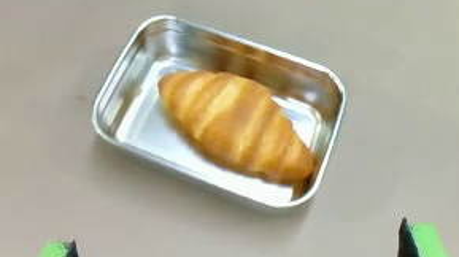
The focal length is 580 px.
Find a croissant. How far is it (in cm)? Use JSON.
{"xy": [229, 116], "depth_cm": 45.9}
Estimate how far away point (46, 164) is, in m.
0.474
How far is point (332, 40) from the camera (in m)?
0.551
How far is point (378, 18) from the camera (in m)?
0.568
